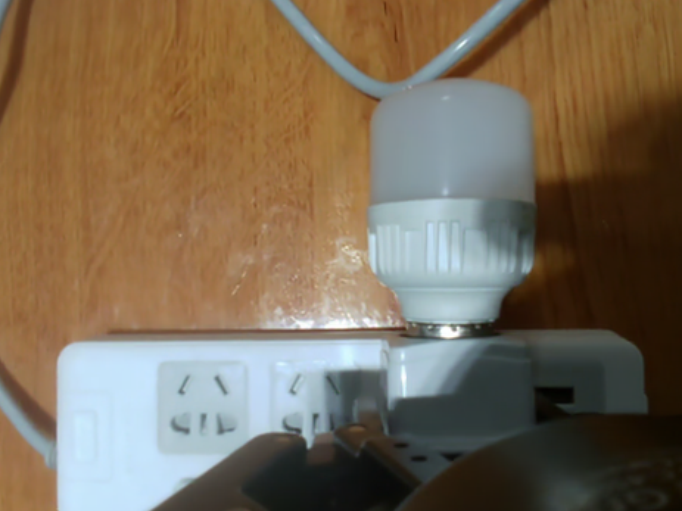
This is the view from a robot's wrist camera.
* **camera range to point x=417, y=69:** 275 mm.
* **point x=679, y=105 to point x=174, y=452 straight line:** 236 mm.
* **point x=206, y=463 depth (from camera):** 246 mm.
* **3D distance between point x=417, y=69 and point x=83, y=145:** 146 mm.
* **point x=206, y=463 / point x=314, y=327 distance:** 68 mm.
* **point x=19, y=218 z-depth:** 290 mm.
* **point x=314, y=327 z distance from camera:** 276 mm.
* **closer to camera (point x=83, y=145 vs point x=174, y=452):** Point x=174, y=452.
